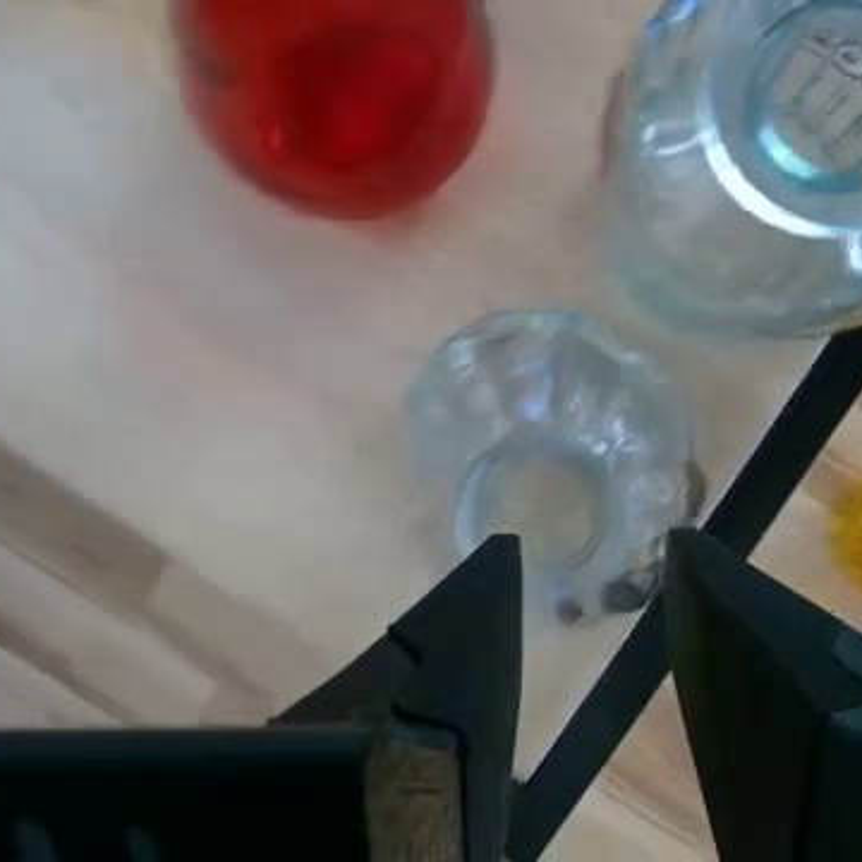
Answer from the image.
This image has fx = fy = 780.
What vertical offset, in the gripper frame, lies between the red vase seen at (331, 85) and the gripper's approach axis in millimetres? 67 up
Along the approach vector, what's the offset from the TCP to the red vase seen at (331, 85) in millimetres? 72
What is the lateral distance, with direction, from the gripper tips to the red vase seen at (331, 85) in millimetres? 48 left
